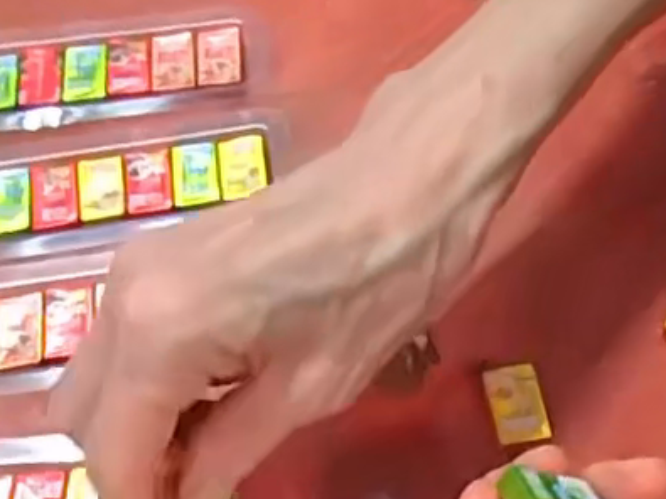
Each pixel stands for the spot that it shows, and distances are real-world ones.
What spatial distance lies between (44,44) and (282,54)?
0.093m

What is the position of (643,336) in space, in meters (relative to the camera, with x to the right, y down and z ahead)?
(0.104, 0.029, 0.320)

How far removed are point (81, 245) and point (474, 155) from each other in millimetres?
162

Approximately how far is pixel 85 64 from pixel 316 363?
19.6 centimetres

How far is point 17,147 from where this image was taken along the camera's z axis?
13.98 inches

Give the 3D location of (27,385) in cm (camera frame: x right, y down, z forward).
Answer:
(-9.9, 4.4, 31.3)

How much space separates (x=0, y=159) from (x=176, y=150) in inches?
2.53

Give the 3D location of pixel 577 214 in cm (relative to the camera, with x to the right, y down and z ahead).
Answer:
(8.6, -1.2, 33.7)

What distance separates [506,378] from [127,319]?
0.448 ft

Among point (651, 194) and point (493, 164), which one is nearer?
point (493, 164)

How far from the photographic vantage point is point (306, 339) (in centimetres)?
22.4

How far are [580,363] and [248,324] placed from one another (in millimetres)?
143

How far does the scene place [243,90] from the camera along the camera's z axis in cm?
36.3

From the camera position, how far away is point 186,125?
1.170 ft

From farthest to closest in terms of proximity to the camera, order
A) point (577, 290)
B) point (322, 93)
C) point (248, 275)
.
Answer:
1. point (322, 93)
2. point (577, 290)
3. point (248, 275)

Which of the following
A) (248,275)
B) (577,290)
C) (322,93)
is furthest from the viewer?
(322,93)

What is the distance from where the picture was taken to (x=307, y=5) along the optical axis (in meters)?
0.391

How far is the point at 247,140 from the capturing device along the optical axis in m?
0.351

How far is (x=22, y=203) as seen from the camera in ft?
1.135

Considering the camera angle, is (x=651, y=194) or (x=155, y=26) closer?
(x=651, y=194)

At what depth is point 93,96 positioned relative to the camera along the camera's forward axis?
0.365 metres

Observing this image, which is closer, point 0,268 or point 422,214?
point 422,214

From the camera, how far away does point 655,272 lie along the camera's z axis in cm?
33.1
